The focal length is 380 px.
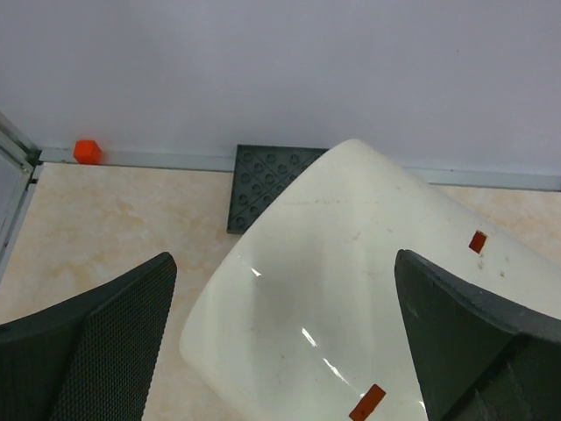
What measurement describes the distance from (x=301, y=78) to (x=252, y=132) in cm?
11.3

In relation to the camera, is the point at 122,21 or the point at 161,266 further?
the point at 122,21

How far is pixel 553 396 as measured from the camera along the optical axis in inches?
2.39

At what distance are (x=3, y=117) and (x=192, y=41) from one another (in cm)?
30.5

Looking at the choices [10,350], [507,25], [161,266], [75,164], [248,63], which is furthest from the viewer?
[75,164]

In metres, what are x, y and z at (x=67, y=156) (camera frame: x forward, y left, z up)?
(0.547, 0.308, 0.078)

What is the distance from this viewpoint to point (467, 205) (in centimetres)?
49.8

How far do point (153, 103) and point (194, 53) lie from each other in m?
0.100

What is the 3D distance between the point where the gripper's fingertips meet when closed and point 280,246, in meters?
0.067

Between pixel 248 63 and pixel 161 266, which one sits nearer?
pixel 161 266

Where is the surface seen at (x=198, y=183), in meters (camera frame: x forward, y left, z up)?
(0.513, 0.110, 0.036)

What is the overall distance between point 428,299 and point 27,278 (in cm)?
49.7

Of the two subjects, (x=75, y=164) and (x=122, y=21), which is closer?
(x=122, y=21)

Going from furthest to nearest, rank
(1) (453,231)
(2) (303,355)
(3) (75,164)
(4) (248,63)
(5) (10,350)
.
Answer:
1. (3) (75,164)
2. (4) (248,63)
3. (1) (453,231)
4. (2) (303,355)
5. (5) (10,350)

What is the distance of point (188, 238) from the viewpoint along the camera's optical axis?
481 millimetres

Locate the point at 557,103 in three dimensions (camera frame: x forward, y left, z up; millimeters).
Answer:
(413, -307, 118)

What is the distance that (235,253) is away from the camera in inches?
8.61

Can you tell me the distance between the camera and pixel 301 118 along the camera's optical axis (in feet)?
1.534

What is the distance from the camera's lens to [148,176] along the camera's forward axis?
1.699 feet

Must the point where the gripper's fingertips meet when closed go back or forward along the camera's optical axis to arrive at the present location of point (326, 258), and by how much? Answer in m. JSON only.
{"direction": "forward", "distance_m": 0.062}

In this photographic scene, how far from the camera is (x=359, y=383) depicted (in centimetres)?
19.0

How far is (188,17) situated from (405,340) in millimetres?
325

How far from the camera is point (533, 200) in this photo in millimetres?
501

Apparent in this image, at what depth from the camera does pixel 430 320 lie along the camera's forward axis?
0.111 m

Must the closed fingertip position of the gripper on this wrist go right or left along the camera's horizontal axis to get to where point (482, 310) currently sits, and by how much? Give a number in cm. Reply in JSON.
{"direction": "right", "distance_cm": 4.5}

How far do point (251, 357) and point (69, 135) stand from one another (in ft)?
1.521

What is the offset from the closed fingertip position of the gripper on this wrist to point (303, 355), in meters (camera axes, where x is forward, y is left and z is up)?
(0.051, -0.011, -0.057)
